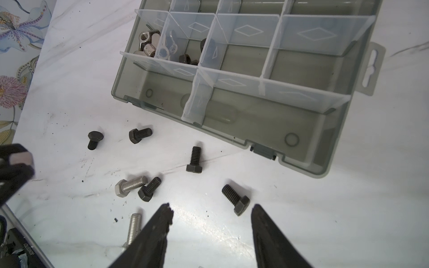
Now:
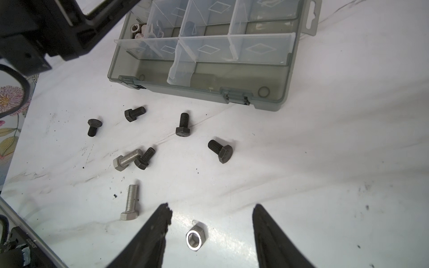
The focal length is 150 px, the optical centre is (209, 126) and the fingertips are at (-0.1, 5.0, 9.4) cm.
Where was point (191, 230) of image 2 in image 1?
out of view
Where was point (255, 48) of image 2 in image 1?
[291, 94]
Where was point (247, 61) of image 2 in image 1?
[275, 99]
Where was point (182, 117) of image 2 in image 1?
[194, 152]
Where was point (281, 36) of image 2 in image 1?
[330, 95]
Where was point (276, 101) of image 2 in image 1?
[316, 173]
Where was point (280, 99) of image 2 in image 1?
[320, 172]
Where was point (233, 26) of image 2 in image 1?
[268, 68]
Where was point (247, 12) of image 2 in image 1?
[280, 40]
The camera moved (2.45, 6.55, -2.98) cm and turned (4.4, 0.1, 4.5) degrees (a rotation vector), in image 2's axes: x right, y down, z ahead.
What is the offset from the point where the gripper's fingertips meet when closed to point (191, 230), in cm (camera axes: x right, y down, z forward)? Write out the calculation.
Match in image 1: out of view, so can't triangulate
Estimated depth ≈ 20.4 cm
Right of the camera ≈ -2.3 cm
Down from the camera ≈ 13.3 cm
Offset = (right, down, depth) - fingertips = (-2.3, 13.3, 20.4) - (-0.1, 5.0, 9.4) = (-2.2, 8.3, 11.0) cm
Would closing now pinch that exact spot? no
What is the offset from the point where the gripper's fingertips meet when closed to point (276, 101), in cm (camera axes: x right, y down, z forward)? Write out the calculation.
Match in image 1: (316, 173)
Lens distortion: small
With the camera's turn undone = (316, 173) rotated by (-4.4, -0.1, -4.5) degrees = (322, 177)
Parallax in y = 177 - 101 = 76 px
Pixels from centre = 177 - 126 = 51 px
Depth = (focal length · move down - pixels from centre · move ahead) / parallax = (150 · 6.55 - 51 · (-2.98)) / 76 = (982.5 - (-151.98)) / 76 = 1134.48 / 76 = 14.9 cm
Right of the camera ≈ 6.7 cm
Down from the camera ≈ -2.3 cm
Offset = (right, down, depth) - fingertips = (6.7, -2.3, 14.9) - (-0.1, 5.0, 9.4) = (6.8, -7.3, 5.5) cm
Would closing now pinch that exact spot? no
